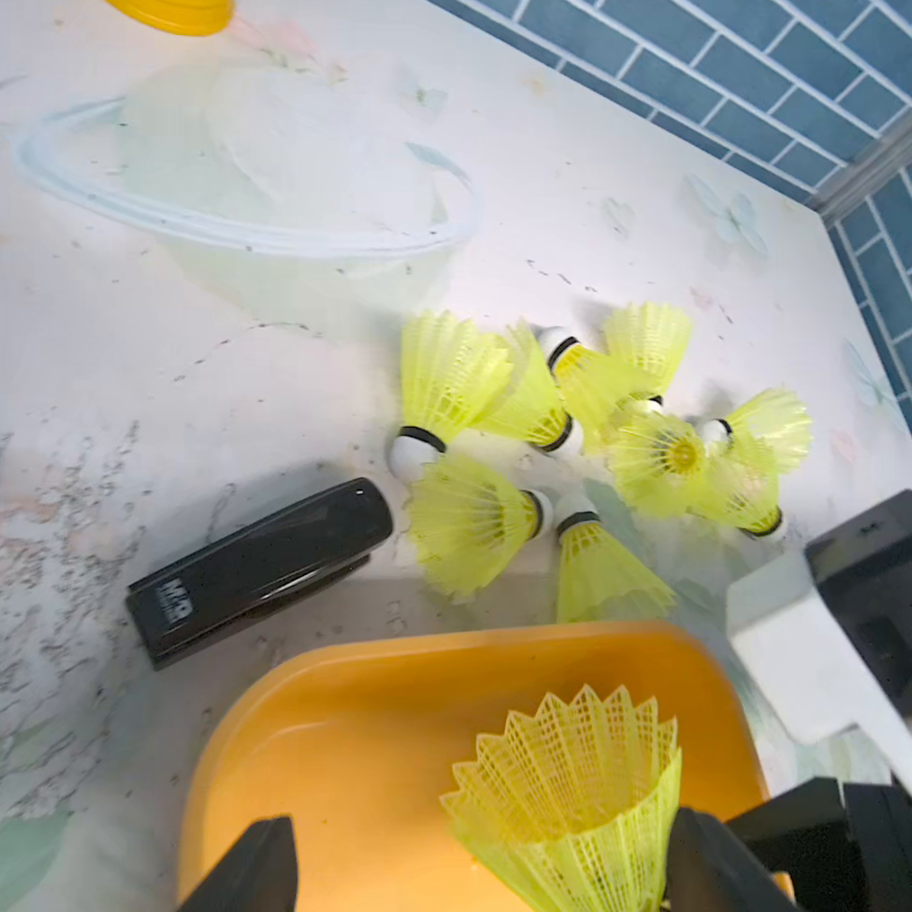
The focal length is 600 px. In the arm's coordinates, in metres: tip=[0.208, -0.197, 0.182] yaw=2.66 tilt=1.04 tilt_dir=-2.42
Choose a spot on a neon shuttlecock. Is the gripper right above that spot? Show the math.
Neon shuttlecock: pixel (455, 371)
Going straight down, the gripper lands at: (241, 817)
Gap right in the picture: about 0.063 m
Gap up in the picture: about 0.188 m
Picture right, in the arm's axes = (cos(yaw), sin(yaw)) = (cos(2.66), sin(2.66)) = (-0.886, 0.463)
Picture up, in the arm's axes = (-sin(yaw), cos(yaw)) = (-0.463, -0.886)
Move = gap right * picture right + gap up * picture up = 0.063 * (-0.886, 0.463) + 0.188 * (-0.463, -0.886) = (-0.143, -0.137) m
New position = tip + move = (0.208, -0.197) + (-0.143, -0.137) = (0.065, -0.334) m
Length of the move = sqrt((-0.143)^2 + (-0.137)^2) = 0.198 m
Lined up (within 0.02 m)? 0.198 >= 0.02, so no
